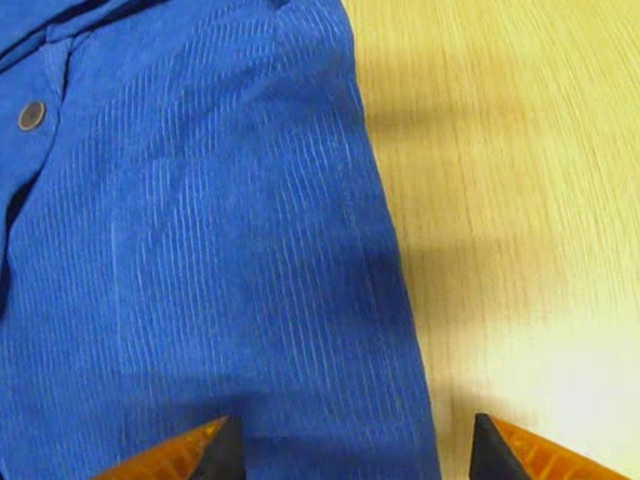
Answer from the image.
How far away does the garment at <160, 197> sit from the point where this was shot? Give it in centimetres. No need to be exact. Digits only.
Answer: 20
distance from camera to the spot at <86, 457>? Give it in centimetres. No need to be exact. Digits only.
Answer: 17
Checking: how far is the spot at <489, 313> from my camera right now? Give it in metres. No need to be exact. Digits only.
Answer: 0.17
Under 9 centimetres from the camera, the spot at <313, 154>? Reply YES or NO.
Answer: NO
